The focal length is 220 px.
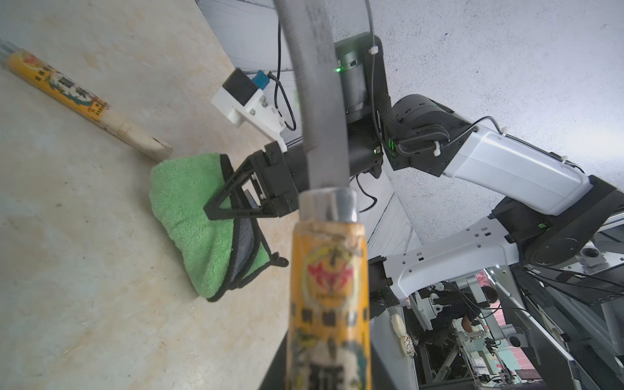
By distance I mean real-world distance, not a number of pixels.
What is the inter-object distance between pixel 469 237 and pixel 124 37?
57.2cm

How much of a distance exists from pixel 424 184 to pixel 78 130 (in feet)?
2.271

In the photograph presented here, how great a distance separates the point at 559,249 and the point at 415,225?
0.419 meters

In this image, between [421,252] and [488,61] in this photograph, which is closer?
[421,252]

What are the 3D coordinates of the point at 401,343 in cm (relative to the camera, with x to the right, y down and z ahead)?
(28.2, 43.9, 74.8)

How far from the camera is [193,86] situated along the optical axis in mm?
387

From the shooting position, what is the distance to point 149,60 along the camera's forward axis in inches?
12.81

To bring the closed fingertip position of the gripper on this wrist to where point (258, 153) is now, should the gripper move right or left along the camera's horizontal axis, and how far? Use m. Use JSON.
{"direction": "left", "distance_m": 0.057}

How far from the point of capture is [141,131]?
0.244 m

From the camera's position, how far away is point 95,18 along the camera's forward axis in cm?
27.8

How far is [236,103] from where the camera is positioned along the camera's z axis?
0.218m

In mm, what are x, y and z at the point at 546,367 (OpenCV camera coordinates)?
(557, 369, 531)

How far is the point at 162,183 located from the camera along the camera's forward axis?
0.213 meters

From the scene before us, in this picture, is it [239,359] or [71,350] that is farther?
[239,359]

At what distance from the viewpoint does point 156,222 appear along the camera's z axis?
0.239 meters

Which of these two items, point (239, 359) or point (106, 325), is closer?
point (106, 325)

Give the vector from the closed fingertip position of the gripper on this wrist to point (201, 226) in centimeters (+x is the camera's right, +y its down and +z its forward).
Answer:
(-12.2, -3.1, 13.0)

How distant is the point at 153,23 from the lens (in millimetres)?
368

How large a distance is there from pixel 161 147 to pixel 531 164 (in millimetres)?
420

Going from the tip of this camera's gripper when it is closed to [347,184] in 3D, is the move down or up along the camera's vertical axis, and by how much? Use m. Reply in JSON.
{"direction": "up", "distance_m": 0.055}

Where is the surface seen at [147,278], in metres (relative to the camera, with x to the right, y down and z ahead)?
(-0.166, 0.065, 0.210)

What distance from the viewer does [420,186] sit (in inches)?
25.43

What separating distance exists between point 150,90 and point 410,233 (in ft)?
2.296

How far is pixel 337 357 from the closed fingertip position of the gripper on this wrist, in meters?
0.060

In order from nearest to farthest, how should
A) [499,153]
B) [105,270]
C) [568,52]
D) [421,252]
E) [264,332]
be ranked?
[105,270]
[499,153]
[264,332]
[421,252]
[568,52]

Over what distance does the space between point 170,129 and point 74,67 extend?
98 millimetres

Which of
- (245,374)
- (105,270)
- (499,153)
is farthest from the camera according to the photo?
(245,374)
